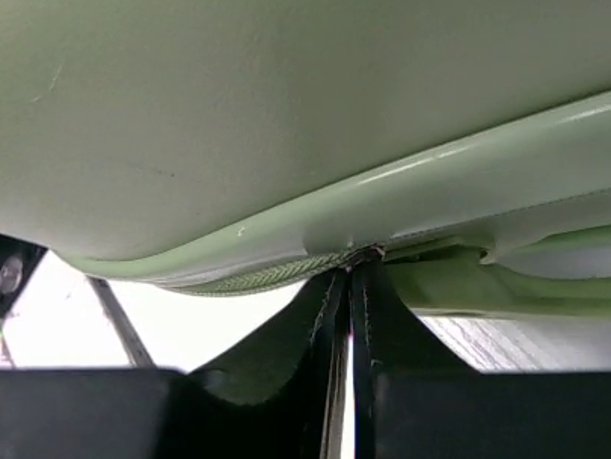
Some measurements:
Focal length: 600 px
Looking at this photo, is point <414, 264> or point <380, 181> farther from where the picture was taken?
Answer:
point <414, 264>
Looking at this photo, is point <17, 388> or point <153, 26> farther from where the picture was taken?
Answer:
point <153, 26>
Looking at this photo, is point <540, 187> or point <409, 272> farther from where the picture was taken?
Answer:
point <409, 272>
